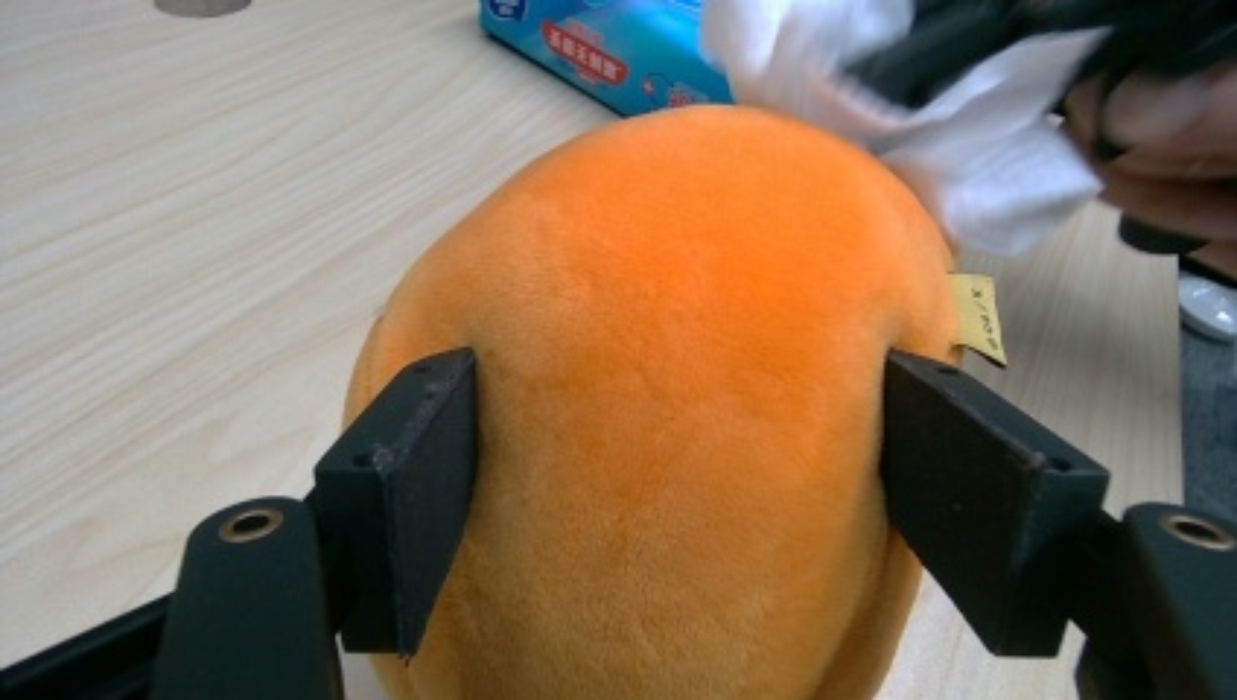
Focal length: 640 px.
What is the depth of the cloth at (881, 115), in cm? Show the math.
Physical span: about 7.4 cm
Endpoints: (735, 93), (1069, 145)
Apparent span = sqrt((1069 - 735)^2 + (145 - 93)^2) = 338 px
Depth = focal length * physical span / apparent span = 640 * 7.4 / 338 = 14.0 cm
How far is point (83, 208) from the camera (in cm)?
23.7
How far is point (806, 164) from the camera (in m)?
0.097
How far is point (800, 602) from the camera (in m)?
0.081
